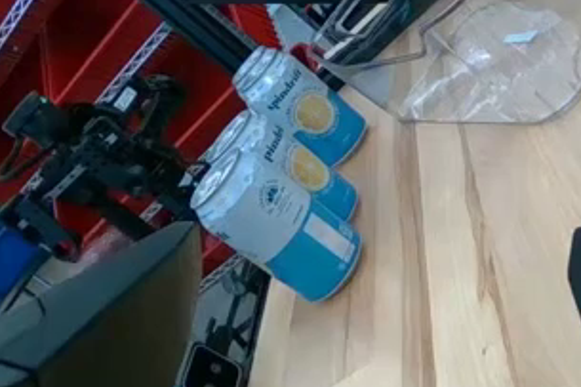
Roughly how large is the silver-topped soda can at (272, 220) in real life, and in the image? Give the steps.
Physical size ~ 12.6 cm
Edge pixels: (207, 174), (349, 274)
Size in pixels = sqrt((349 - 207)**2 + (274 - 174)**2) = 174 px
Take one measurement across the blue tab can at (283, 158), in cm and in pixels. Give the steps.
Physical size ~ 12.2 cm
Edge pixels: (220, 133), (354, 188)
Size in pixels = sqrt((354 - 220)**2 + (188 - 133)**2) = 145 px
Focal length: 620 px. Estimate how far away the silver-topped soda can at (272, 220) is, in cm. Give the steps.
Distance = focal length * physical size / size in pixels = 620 * 12.6 / 174 = 44.9 cm
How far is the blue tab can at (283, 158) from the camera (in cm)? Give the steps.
Distance = focal length * physical size / size in pixels = 620 * 12.2 / 145 = 52.2 cm
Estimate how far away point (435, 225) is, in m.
0.414
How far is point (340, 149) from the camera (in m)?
0.608
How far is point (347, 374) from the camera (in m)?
0.381
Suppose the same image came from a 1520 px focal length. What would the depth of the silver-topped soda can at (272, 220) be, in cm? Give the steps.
Distance = focal length * physical size / size in pixels = 1520 * 12.6 / 174 = 110.1 cm
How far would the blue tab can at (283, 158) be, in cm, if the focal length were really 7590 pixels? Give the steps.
Distance = focal length * physical size / size in pixels = 7590 * 12.2 / 145 = 638.6 cm
